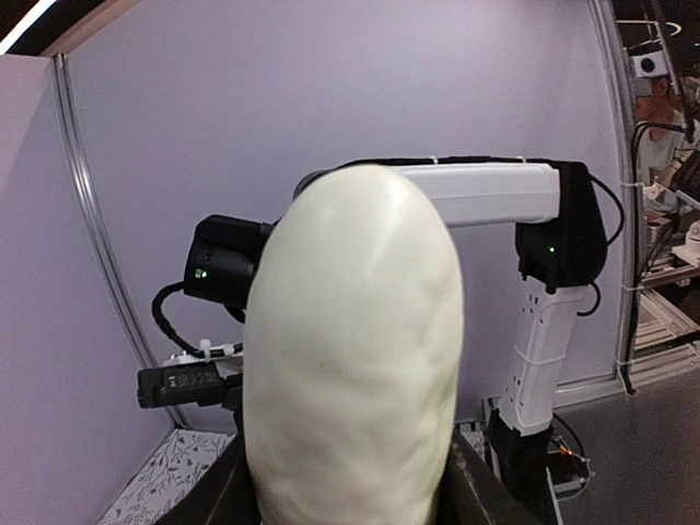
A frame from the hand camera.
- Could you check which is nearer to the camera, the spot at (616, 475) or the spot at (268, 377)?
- the spot at (268, 377)
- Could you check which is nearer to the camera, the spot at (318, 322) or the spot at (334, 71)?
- the spot at (318, 322)
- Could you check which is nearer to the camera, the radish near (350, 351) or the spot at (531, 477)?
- the radish near (350, 351)
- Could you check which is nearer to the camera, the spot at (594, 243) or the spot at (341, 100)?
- the spot at (594, 243)
